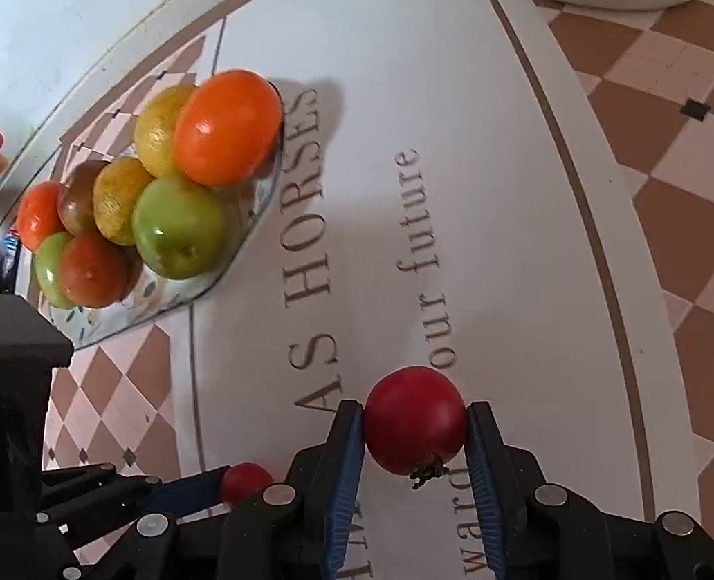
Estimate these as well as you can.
Question: What distance separates the spot at column 87, row 111 from the camera?
Answer: 0.458 metres

Question: Does the camera see the spot at column 288, row 420 from a shorter distance than the spot at column 665, row 363? (Y/N)
Answer: N

Question: Camera-to-spot at column 314, row 391 range?
Answer: 0.202 metres

Question: Give me the direct distance from the spot at column 87, row 111 to the spot at column 314, row 391.
Answer: 0.522 metres

